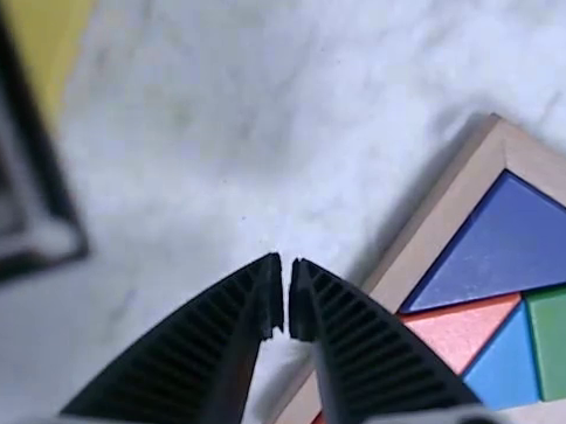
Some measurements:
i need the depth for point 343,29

13.5 cm

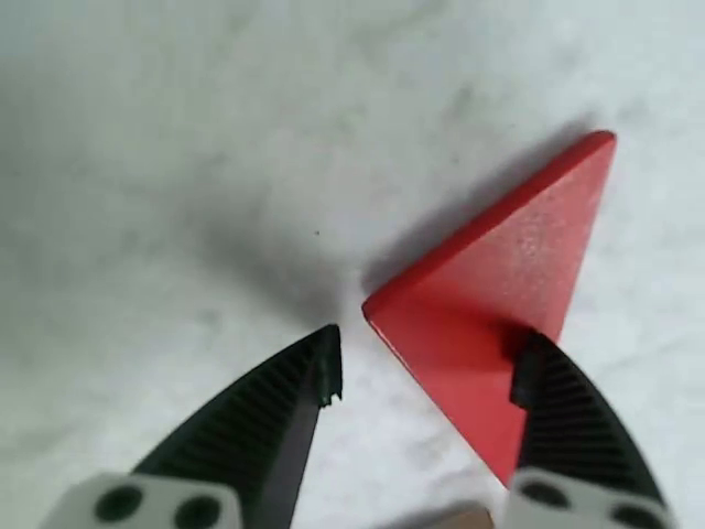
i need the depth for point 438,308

12.6 cm

